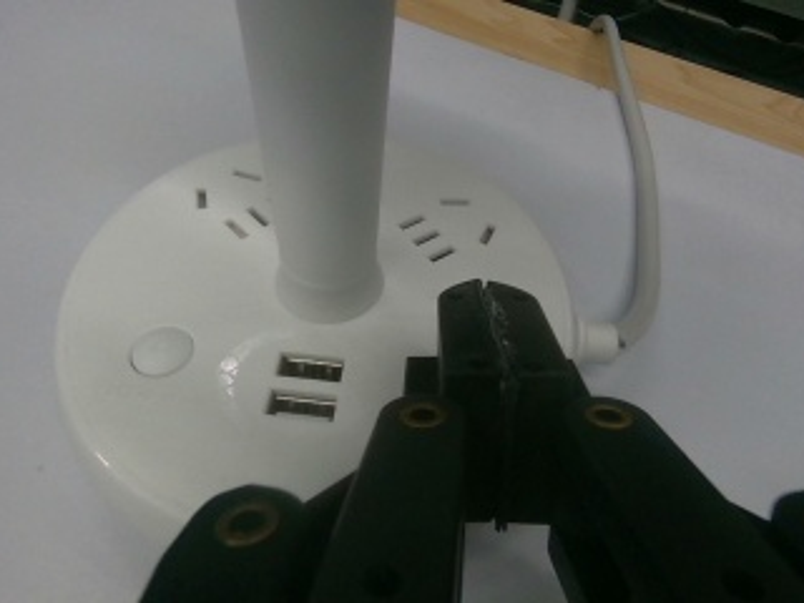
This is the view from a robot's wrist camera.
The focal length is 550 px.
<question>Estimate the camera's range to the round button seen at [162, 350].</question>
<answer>about 11.2 centimeters</answer>
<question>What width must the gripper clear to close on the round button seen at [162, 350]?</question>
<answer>about 1.3 centimeters</answer>
